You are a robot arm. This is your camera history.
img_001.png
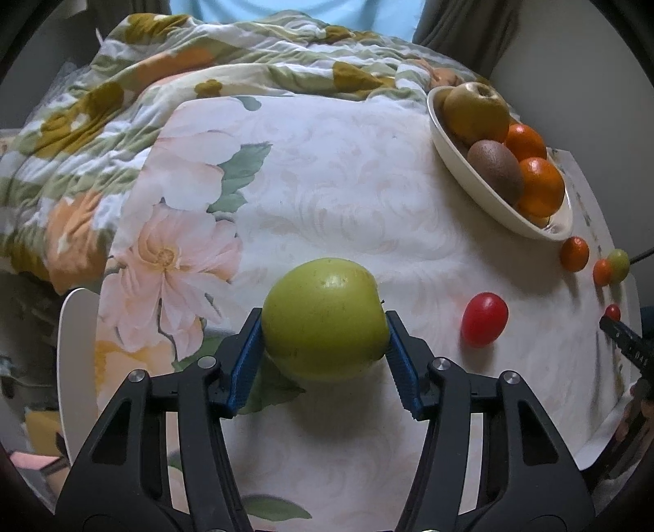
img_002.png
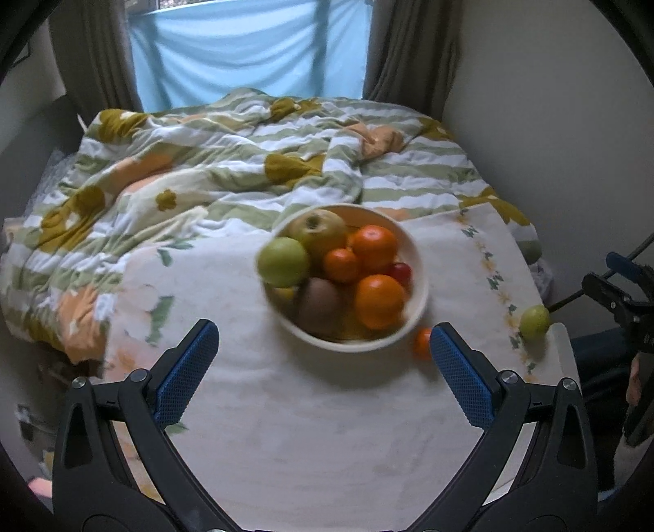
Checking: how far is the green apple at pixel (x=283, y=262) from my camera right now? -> 245 mm
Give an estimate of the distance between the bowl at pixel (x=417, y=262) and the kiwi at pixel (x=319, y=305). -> 142 mm
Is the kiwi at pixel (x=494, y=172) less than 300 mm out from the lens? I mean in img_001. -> yes
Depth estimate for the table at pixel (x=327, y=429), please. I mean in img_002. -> 212 mm
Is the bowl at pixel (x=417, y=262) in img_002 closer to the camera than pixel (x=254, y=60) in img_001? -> yes
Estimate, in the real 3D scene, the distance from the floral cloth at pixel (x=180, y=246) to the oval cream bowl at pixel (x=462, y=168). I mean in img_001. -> 199 mm
